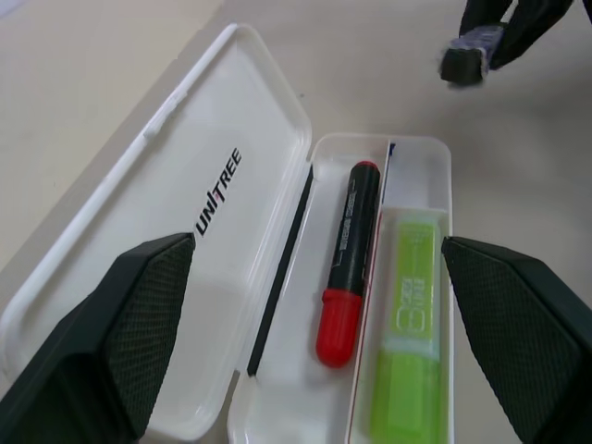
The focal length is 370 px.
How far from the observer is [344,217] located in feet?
0.694

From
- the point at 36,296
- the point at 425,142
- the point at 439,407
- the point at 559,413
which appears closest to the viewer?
the point at 559,413

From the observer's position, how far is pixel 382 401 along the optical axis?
149mm

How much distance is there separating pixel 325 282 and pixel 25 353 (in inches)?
5.25

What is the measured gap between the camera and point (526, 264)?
0.241 feet

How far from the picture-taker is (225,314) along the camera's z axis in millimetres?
171

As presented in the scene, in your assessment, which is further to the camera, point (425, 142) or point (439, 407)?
point (425, 142)

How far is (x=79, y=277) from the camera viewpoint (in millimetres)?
115

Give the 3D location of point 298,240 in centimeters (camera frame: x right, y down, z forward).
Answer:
(0.2, 1.0, 21.7)

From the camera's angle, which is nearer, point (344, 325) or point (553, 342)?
point (553, 342)

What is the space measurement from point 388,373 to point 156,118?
14.2 cm

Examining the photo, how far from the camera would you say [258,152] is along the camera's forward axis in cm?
21.4

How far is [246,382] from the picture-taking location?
16.2cm

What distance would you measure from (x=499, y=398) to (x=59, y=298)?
0.391ft

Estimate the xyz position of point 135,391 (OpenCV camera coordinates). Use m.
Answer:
(-0.029, 0.030, 0.065)

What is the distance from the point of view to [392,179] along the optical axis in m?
0.232

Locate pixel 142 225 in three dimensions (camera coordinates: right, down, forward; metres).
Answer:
(-0.058, 0.001, 0.139)

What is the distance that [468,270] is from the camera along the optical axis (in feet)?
0.294

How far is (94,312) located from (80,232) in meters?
0.064

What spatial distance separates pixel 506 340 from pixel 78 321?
80mm

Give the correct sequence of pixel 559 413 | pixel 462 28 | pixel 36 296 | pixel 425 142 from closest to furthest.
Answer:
pixel 559 413 → pixel 36 296 → pixel 462 28 → pixel 425 142

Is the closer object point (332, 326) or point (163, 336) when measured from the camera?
point (163, 336)
